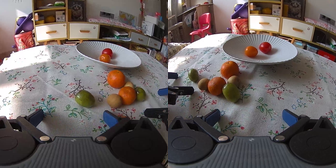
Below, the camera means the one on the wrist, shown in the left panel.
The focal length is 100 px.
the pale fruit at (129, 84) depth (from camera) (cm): 19.4
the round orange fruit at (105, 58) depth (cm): 26.9
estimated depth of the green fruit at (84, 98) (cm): 15.2
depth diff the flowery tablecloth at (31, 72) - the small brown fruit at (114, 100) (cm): 7.3
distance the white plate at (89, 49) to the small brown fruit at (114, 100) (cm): 22.7
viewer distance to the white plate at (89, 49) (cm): 32.4
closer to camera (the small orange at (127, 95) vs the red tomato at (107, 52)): small orange
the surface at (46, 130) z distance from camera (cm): 12.1
